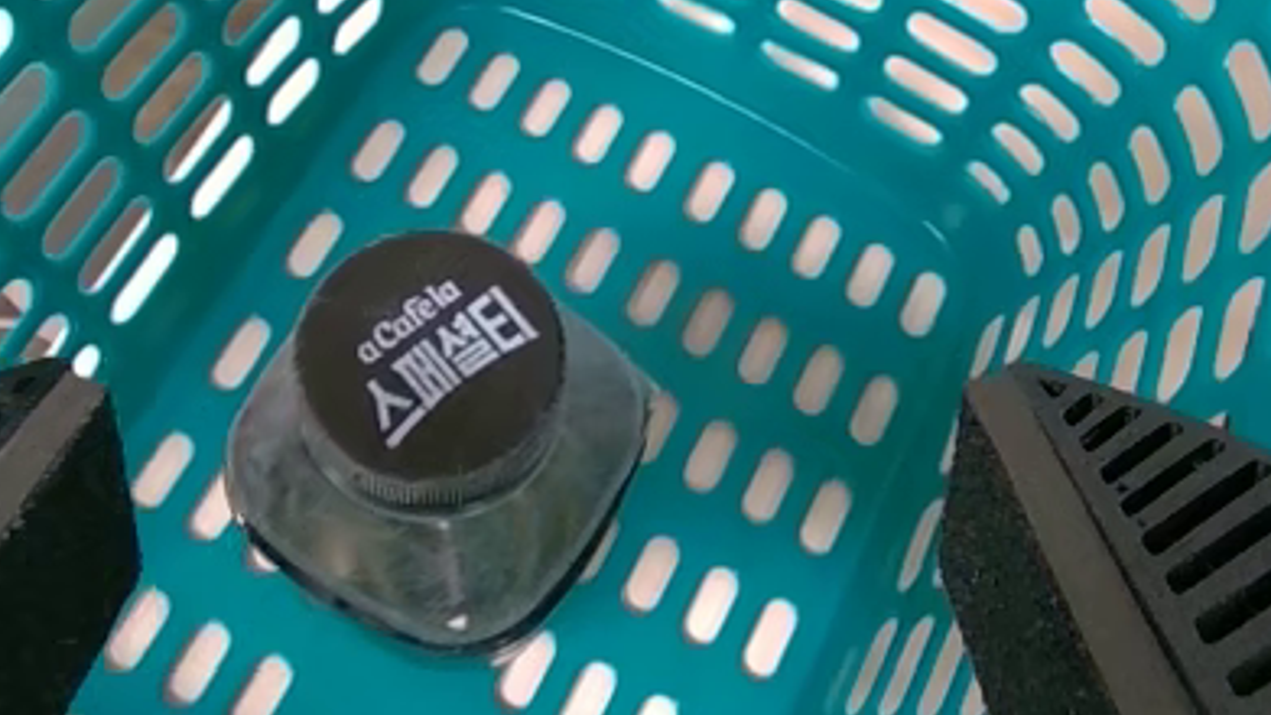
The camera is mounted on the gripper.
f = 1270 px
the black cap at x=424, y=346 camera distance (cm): 18.1
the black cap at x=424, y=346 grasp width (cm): 3.7
